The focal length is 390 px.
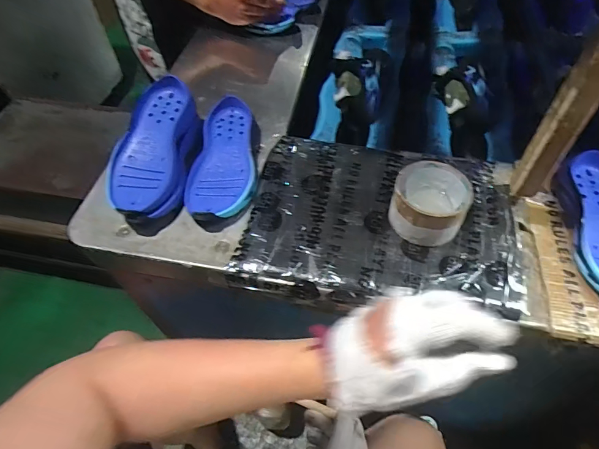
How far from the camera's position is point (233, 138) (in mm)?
557

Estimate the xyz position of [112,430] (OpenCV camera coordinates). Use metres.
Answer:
(-0.135, 0.148, 0.283)

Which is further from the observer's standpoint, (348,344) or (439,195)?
(439,195)

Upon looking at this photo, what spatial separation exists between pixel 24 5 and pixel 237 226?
127.9 cm

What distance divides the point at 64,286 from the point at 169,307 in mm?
974

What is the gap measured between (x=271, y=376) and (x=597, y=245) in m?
0.389

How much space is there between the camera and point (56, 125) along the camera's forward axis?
1.207 meters

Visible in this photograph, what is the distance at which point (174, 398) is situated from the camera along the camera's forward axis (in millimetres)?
307

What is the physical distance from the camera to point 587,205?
18.37 inches

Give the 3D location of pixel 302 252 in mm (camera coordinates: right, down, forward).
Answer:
(3, 32, 455)

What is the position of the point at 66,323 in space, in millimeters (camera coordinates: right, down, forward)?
(-810, 345, 1364)

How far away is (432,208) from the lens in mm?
461

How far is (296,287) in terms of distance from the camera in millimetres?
445

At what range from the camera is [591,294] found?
0.420m

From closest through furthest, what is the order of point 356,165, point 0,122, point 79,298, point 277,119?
point 356,165 → point 277,119 → point 0,122 → point 79,298

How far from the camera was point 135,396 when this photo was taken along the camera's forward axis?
0.968ft

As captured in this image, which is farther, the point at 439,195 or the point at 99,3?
the point at 99,3

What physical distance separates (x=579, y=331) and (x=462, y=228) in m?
0.153

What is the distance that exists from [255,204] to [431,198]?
216 millimetres

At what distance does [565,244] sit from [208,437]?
0.816 metres

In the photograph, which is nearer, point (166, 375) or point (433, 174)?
point (166, 375)

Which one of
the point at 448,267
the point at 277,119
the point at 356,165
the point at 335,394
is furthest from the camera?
the point at 277,119

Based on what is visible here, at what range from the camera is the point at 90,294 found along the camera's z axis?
1414 mm
